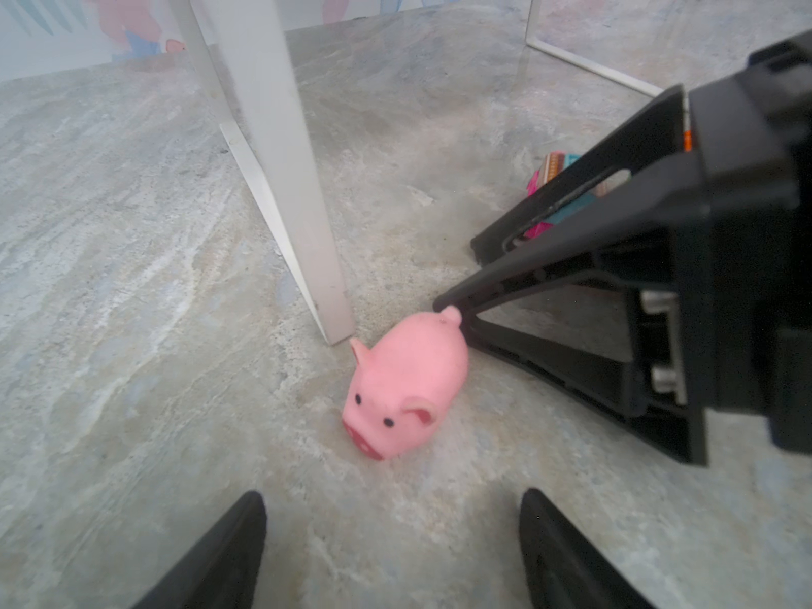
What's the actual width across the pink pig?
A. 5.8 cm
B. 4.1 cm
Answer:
B. 4.1 cm
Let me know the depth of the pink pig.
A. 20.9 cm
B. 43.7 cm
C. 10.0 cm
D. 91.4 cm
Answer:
C. 10.0 cm
